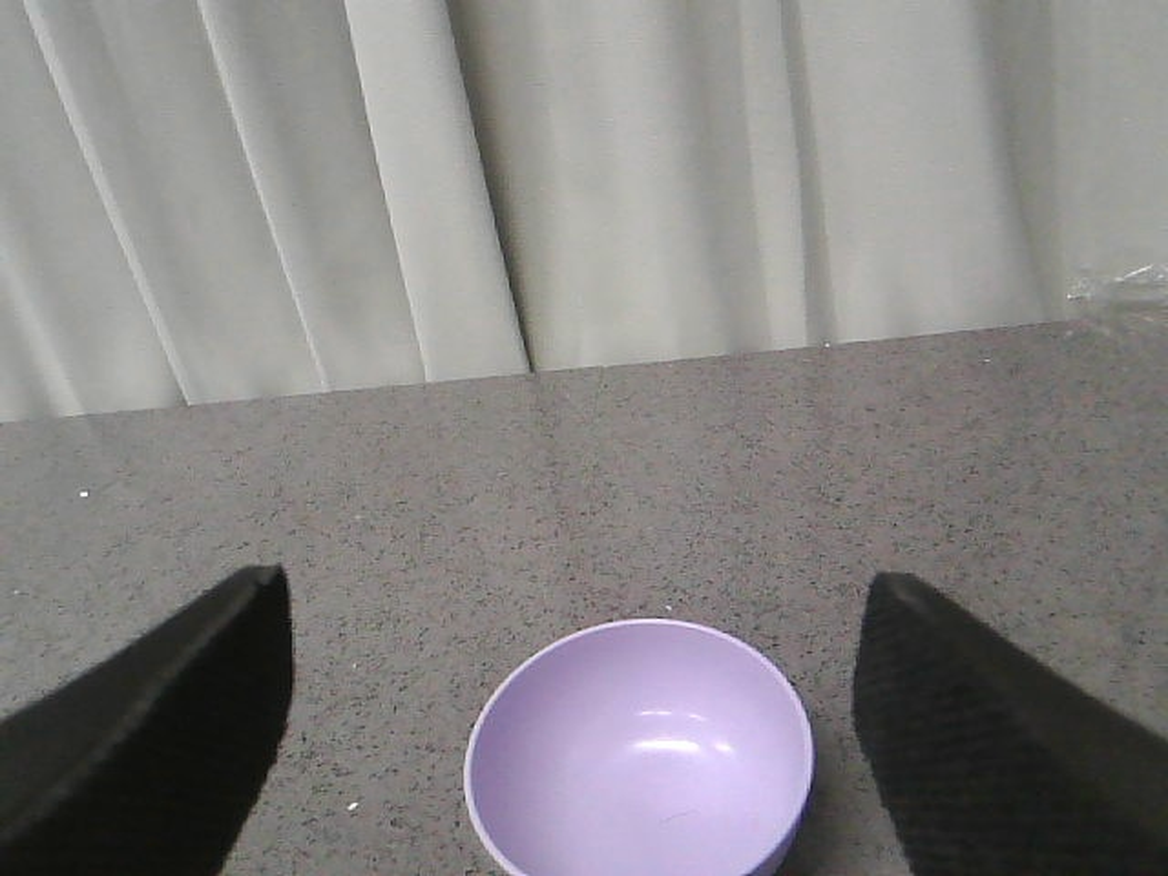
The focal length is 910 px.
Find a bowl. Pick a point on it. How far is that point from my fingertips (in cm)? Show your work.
Where the fingertips would meet: pixel (583, 640), depth ≈ 12.0 cm
Bowl: pixel (643, 749), depth ≈ 39.5 cm
Ahead = object depth - fingertip depth = 39.5 - 12.0 = 27.5 cm
Right of the fingertips ≈ 2.6 cm
Down from the fingertips ≈ 11.5 cm
Straight-line distance = √(ahead² + right² + down²) = √(27.5² + 2.6² + 11.5²) = 29.9 cm
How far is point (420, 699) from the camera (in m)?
0.47
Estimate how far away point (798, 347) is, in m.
0.75
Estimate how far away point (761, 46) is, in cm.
65.9
